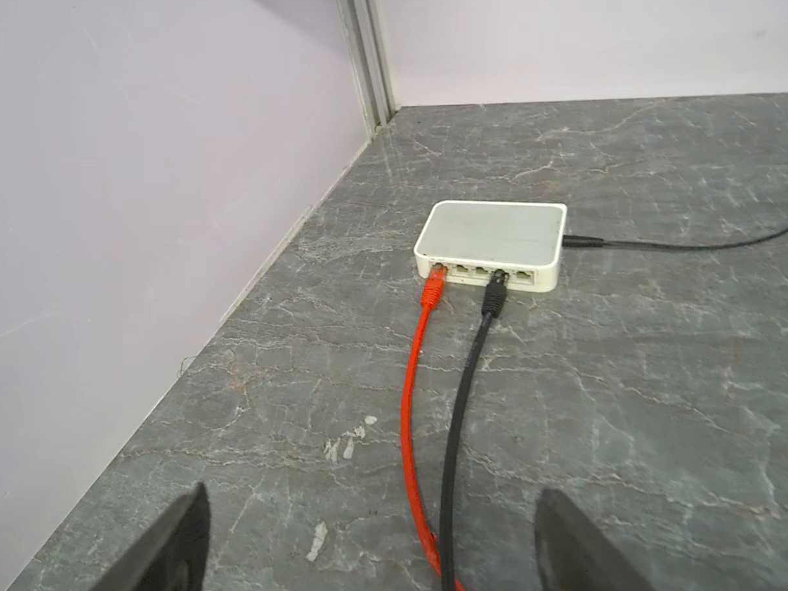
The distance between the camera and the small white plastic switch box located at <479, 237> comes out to thirty-three centimetres.
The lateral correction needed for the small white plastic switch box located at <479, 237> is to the right.
